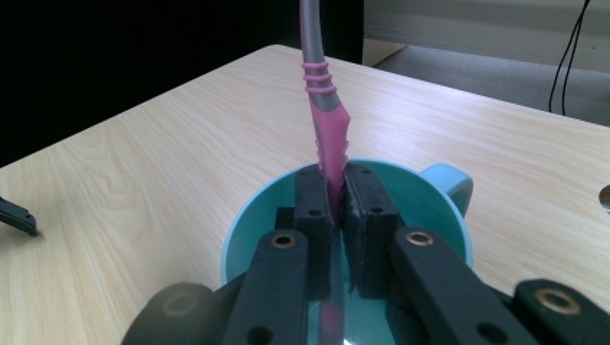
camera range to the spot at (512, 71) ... 1.563 metres
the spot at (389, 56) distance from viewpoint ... 2.012 metres
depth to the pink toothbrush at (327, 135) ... 0.092 metres
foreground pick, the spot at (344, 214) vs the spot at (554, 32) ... The spot at (344, 214)
